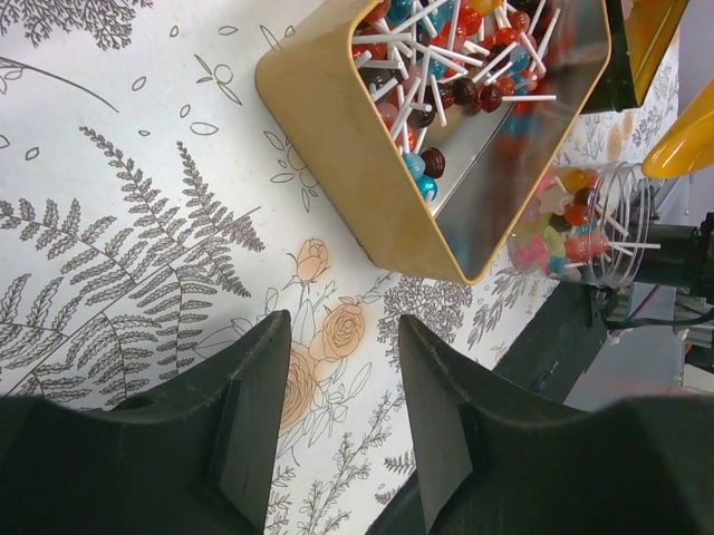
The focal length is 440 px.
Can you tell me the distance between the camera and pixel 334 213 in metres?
0.194

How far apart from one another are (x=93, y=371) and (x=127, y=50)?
0.100 metres

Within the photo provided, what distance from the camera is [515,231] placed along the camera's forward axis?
0.297 meters

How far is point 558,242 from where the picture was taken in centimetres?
28.1

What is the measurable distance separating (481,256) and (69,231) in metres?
0.156

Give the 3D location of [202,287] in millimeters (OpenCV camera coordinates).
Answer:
(-52, 6, 157)

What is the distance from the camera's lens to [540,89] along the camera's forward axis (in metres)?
0.271

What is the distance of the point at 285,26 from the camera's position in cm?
16.6

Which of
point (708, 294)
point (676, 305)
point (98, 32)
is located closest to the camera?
point (98, 32)

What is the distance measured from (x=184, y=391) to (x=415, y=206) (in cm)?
10.5

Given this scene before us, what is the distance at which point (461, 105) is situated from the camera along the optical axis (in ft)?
0.759

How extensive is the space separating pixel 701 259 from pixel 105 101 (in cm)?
45.8

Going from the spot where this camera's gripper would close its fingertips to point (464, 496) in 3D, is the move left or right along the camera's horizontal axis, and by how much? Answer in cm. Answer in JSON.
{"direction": "right", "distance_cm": 2.0}

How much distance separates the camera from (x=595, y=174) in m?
0.275

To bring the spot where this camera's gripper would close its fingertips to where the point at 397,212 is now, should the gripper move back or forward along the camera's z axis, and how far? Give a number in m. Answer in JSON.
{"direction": "forward", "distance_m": 0.019}

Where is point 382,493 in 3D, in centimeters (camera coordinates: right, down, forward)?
(1.9, 12.4, 24.4)

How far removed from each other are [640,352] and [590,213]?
1.432 ft

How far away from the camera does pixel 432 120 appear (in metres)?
0.207

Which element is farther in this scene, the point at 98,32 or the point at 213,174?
the point at 213,174

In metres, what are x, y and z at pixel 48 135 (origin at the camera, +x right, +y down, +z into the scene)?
(-0.084, -0.038, 0.121)

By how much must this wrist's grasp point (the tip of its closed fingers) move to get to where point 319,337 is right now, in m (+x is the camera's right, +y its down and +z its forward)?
(-0.012, 0.012, 0.049)

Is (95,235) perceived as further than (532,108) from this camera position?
No

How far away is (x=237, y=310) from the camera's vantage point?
0.168m

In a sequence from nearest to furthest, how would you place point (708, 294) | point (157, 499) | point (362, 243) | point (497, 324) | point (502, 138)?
point (157, 499) → point (362, 243) → point (502, 138) → point (497, 324) → point (708, 294)

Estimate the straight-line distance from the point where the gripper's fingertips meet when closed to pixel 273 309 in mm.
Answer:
42

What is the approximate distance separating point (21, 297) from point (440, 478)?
12.0cm

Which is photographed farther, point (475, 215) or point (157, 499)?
point (475, 215)
